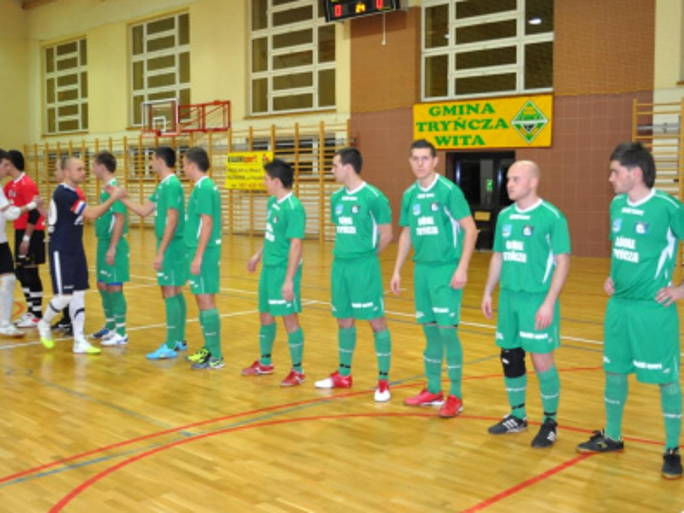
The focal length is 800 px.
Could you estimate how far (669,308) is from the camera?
4429 millimetres

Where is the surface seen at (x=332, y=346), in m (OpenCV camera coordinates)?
(-0.10, 0.91, 8.12)

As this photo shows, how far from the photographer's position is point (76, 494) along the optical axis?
4.22 m

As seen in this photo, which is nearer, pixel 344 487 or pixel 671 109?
pixel 344 487

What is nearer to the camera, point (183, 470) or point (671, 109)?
point (183, 470)

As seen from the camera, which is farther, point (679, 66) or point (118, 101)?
point (118, 101)

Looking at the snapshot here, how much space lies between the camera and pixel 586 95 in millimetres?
16244

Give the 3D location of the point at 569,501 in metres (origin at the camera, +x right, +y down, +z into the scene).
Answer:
(1.16, 1.26, 4.14)

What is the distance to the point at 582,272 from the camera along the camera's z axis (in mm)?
14232

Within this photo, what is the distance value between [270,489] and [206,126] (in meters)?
20.2

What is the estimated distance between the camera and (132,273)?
1396cm

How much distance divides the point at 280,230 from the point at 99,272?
8.33 ft

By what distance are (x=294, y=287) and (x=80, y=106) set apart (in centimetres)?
2482

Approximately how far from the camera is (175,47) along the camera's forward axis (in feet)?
82.3

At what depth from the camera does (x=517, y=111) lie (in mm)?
17209

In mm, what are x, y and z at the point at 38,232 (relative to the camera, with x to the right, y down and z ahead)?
(-3502, -279, 9143)

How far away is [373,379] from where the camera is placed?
266 inches

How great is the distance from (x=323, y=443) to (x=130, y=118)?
23.2 meters

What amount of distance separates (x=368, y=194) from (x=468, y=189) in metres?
12.9

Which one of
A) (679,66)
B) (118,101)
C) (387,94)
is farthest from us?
(118,101)

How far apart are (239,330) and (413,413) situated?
364 cm

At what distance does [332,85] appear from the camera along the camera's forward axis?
21016mm

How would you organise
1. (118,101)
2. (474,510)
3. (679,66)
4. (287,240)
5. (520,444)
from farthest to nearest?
(118,101) > (679,66) > (287,240) > (520,444) > (474,510)
